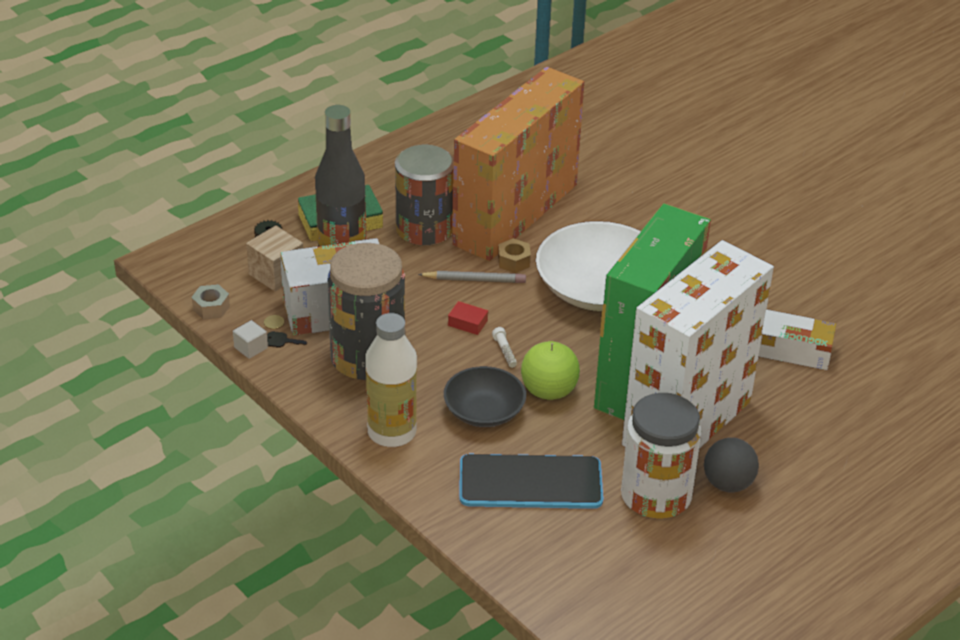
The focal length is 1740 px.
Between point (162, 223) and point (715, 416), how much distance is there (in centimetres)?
167.7

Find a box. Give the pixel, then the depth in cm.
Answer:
(516, 162), 213.1 cm

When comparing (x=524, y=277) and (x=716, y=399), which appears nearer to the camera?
(x=716, y=399)

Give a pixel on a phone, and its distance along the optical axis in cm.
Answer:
(530, 481), 188.0 cm

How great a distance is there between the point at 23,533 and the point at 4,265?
685 mm

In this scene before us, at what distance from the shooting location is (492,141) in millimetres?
2095

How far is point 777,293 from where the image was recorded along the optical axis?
214.6 centimetres

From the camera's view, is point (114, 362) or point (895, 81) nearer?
point (895, 81)

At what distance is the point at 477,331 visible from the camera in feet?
6.788

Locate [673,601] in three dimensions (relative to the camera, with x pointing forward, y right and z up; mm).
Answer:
(1768, 197, -286)

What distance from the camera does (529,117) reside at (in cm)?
213.6

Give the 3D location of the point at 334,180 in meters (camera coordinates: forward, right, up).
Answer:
(2.048, -0.171, 0.164)

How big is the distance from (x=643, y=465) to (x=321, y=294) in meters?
0.460

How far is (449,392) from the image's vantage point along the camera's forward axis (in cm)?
196.9

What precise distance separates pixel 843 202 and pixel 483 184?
509 millimetres

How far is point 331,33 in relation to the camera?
3.871m

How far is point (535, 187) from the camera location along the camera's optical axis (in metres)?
2.204

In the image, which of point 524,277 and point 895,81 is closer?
point 524,277

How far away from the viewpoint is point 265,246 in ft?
6.935
